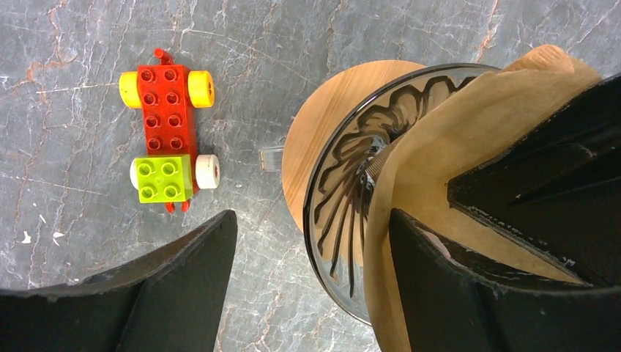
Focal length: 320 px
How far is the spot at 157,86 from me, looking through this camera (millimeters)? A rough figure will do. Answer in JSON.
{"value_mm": 224}
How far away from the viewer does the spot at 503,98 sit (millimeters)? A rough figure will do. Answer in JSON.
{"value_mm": 110}
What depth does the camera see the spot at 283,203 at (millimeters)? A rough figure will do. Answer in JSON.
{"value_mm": 275}
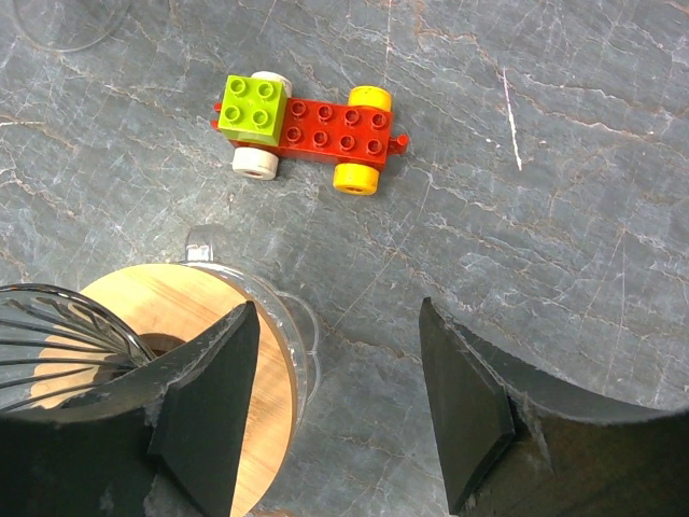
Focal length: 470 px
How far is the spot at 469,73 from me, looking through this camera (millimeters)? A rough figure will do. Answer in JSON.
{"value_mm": 305}
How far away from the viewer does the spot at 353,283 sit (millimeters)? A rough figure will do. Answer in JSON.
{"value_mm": 295}
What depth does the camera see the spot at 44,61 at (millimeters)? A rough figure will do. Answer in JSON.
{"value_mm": 317}
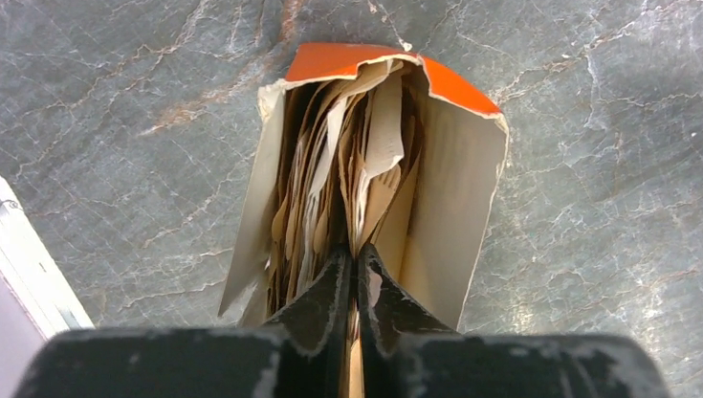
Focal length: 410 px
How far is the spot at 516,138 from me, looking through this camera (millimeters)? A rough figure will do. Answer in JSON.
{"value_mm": 232}
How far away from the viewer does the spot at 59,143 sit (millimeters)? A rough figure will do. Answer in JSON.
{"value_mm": 224}
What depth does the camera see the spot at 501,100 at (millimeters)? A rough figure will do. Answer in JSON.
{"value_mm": 224}
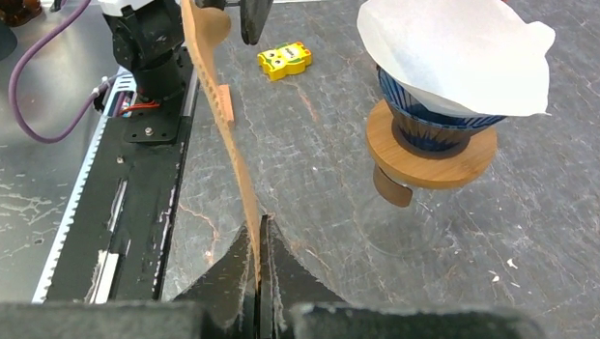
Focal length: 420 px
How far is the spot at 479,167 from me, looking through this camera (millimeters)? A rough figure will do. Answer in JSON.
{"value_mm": 323}
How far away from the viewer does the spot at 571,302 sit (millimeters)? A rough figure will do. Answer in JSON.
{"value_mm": 404}
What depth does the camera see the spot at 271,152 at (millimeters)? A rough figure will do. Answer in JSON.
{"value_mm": 524}
